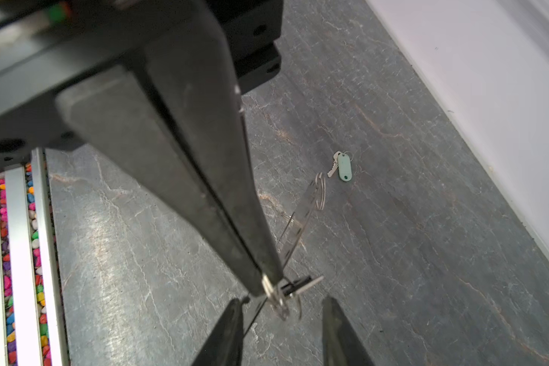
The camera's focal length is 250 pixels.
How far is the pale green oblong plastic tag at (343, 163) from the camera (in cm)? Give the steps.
Actual size ~ 4.7 cm
Opposite edges: (343, 153), (345, 181)
Size in the image = sqrt((345 - 343)**2 + (181 - 153)**2) = 28 px
Depth = focal length * actual size / size in the image = 250 * 4.7 / 28 = 42.0 cm
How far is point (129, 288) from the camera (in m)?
0.317
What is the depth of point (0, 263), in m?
0.305
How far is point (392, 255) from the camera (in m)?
0.395
